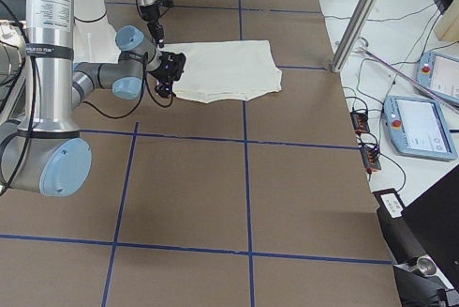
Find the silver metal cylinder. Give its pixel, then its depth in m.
(425, 264), 1.060 m
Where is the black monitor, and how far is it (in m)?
(447, 218), 0.861 m
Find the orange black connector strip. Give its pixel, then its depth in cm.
(370, 152), 127.6 cm
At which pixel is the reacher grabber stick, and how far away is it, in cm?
(359, 49), 166.1 cm
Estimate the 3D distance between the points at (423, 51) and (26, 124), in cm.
181.3
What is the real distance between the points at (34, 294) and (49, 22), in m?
0.718
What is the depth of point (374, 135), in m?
1.340
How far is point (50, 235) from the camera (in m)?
1.032
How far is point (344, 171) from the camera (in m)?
1.161
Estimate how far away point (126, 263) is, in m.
0.987
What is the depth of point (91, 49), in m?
1.355
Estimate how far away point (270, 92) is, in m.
1.360
